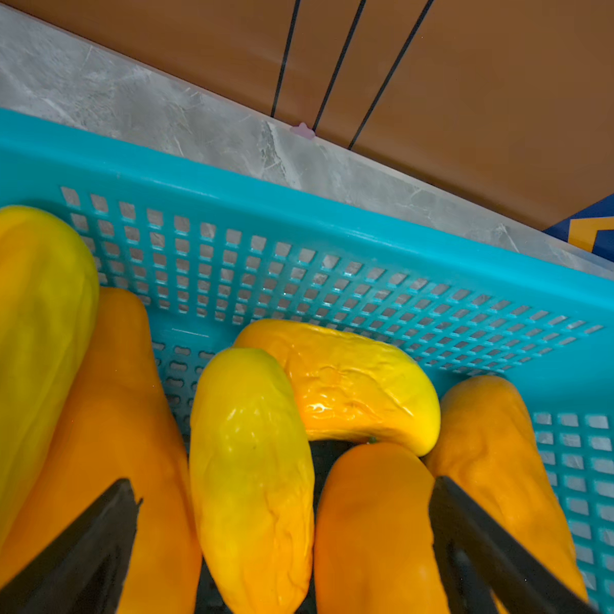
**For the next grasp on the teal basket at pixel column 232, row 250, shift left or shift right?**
left

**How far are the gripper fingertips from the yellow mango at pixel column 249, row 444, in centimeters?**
2.8 centimeters

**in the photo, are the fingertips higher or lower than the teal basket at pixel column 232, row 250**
lower

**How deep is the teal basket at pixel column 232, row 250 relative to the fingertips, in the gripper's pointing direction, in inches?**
3.1 inches

